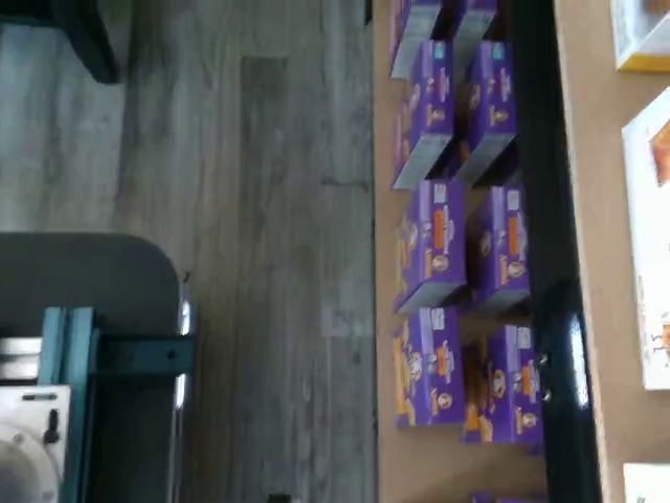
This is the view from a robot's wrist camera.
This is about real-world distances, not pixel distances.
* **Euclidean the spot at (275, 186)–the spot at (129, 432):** 54 cm
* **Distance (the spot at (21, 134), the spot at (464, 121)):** 73 cm
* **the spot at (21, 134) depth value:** 107 cm
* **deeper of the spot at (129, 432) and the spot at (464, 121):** the spot at (464, 121)
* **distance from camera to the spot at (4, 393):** 57 cm
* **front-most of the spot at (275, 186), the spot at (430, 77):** the spot at (430, 77)
